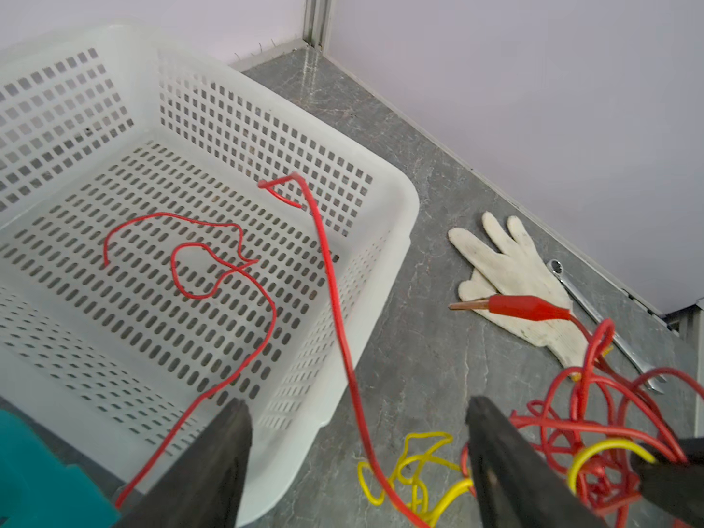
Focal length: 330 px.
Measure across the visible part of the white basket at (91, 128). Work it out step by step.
True size ≈ 27.8 cm
Edge pixels: (18, 406), (223, 65)
Size in the image = √((223 − 18)² + (406 − 65)²) = 398 px
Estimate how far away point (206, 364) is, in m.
0.270
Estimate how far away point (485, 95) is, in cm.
48.6
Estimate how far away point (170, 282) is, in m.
0.299
